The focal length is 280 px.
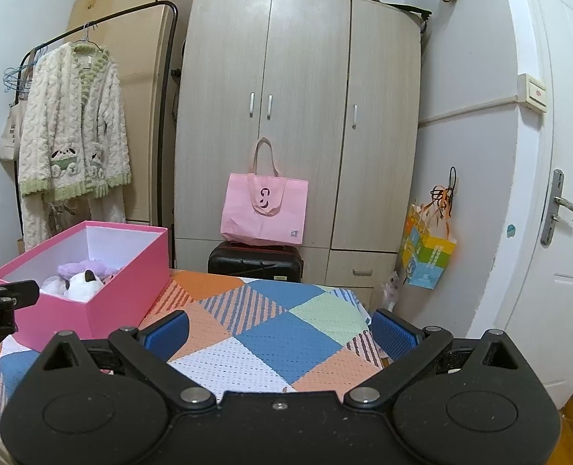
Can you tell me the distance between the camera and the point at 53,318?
0.24 m

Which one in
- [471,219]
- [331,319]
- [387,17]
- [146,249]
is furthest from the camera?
[387,17]

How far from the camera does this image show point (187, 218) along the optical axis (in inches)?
46.99

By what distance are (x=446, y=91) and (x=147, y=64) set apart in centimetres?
132.6

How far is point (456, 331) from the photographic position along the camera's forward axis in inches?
29.20

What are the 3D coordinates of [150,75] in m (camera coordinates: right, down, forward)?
(-0.632, -0.752, 1.095)

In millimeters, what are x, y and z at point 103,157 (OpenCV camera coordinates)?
(-786, -335, 1024)

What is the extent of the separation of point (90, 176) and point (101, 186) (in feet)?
0.27

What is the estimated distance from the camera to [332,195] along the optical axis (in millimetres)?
1206

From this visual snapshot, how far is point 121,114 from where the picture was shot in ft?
3.40

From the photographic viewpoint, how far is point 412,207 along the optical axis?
1010 millimetres

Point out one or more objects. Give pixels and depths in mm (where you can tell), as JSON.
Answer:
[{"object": "door", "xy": [560, 250]}, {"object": "quilt-covered desk", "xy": [284, 338], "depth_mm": 408}]

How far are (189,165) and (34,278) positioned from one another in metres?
0.87

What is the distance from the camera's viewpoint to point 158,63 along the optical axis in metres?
1.09

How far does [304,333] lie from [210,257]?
0.69 metres

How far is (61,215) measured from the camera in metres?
1.21

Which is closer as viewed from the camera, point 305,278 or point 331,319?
point 331,319

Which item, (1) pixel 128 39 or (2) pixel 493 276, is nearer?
(2) pixel 493 276
